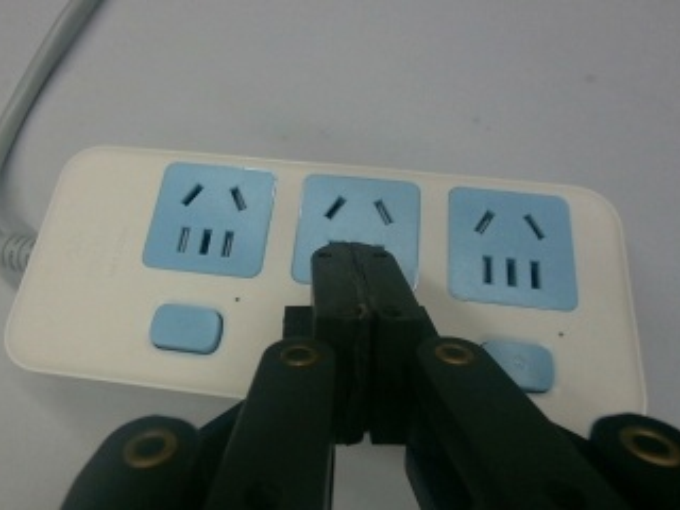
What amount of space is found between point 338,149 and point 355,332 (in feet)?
0.37

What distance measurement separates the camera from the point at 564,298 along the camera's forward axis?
12.7 centimetres

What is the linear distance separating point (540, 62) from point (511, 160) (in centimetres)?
5.1

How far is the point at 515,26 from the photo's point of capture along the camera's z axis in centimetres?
20.2

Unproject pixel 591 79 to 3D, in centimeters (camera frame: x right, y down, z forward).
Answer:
(10.1, -7.1, 19.2)

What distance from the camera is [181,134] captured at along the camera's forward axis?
177 millimetres

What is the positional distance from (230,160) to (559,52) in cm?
14.8

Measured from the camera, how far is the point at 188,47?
0.632 feet

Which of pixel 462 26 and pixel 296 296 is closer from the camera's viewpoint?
pixel 296 296

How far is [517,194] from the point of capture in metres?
0.14

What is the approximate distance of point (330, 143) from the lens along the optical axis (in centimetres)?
17.7

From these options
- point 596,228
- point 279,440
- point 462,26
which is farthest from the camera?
point 462,26

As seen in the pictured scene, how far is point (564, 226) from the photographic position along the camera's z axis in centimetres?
13.4

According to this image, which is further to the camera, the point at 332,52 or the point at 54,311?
the point at 332,52

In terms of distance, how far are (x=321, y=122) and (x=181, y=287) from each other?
91 millimetres

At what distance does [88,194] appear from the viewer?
0.437 feet

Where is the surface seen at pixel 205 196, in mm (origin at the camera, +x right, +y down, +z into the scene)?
(-40, -17, 133)
